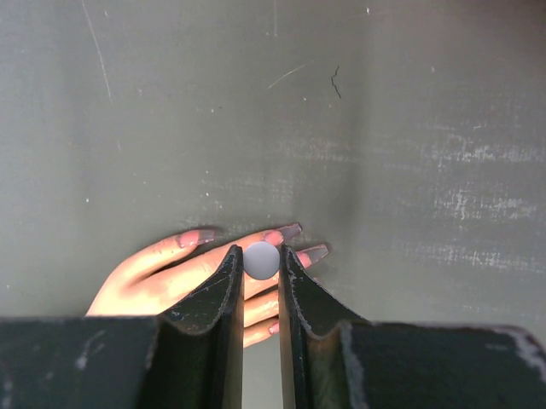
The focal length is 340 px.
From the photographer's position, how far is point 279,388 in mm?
232

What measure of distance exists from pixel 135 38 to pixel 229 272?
0.181 metres

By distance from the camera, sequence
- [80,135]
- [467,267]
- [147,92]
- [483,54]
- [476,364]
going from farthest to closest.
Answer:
1. [80,135]
2. [147,92]
3. [467,267]
4. [483,54]
5. [476,364]

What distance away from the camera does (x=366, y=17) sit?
0.547 ft

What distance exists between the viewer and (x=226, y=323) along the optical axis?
2.77 inches

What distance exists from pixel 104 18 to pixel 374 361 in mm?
260

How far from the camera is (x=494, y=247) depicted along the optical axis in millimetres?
169

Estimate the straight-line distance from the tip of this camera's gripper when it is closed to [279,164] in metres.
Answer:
0.067

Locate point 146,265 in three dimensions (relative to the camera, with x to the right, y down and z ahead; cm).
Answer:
(-8.3, 3.8, 21.9)

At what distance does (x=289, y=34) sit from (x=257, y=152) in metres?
0.067

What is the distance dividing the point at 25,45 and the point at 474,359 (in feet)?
1.052

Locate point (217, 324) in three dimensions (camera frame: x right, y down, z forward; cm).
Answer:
(-1.1, 2.4, 6.8)

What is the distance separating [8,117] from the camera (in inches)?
10.36

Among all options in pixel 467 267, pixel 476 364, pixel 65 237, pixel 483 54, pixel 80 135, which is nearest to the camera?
pixel 476 364

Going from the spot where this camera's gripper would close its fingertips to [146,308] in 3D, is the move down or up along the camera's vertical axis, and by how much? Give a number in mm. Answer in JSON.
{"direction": "down", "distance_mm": 44}

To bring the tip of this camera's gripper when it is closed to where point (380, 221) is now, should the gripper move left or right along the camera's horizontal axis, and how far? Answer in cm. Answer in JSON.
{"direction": "right", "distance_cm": 6.3}

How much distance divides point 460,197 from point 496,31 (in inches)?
3.05

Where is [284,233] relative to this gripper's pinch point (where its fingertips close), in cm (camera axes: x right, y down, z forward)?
(1.1, -0.4, 5.1)

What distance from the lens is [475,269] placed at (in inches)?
6.86

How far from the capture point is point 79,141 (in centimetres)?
24.4

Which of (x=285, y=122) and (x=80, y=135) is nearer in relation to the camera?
(x=285, y=122)

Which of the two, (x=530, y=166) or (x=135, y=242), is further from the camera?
(x=135, y=242)

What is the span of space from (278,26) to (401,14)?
2.49 inches

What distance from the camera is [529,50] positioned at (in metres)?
0.148

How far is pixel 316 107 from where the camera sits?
0.604 ft

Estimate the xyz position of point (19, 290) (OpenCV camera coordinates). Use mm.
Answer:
(-233, 77, 304)

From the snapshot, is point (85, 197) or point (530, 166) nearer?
point (530, 166)
